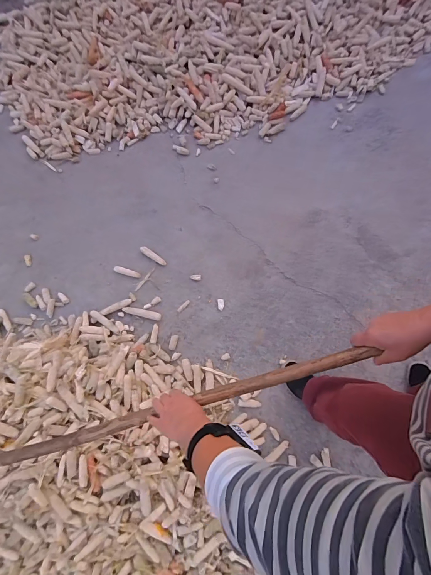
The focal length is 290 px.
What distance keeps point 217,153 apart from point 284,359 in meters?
0.92

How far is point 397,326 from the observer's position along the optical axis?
17.25 inches

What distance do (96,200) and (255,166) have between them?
0.70m

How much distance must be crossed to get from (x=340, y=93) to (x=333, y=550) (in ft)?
5.13

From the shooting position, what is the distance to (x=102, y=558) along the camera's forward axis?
0.94 m

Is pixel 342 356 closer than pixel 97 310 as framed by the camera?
Yes

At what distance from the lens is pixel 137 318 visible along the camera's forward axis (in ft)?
3.87

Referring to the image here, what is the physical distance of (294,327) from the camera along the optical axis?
1155 mm

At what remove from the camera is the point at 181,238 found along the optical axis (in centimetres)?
124.0

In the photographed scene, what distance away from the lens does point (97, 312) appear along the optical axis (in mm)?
1160

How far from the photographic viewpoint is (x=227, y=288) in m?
1.19

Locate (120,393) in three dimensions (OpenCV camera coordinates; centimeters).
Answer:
(-33.6, 37.3, 103.5)

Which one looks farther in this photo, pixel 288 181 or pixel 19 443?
pixel 288 181

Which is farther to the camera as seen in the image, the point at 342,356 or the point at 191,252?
the point at 191,252

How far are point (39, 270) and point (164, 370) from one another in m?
0.67

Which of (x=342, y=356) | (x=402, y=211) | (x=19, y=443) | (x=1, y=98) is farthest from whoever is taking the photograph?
(x=1, y=98)

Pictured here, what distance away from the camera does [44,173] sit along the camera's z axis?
130.0 cm

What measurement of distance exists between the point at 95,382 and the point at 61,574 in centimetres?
60.0

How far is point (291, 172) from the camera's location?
1.26m

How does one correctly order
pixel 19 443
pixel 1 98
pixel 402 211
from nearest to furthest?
pixel 19 443 < pixel 402 211 < pixel 1 98

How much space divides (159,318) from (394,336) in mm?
885

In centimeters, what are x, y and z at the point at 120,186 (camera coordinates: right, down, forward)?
(-41.4, -43.7, 127.9)

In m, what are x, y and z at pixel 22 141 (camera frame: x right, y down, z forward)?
(-0.864, -0.655, 1.318)
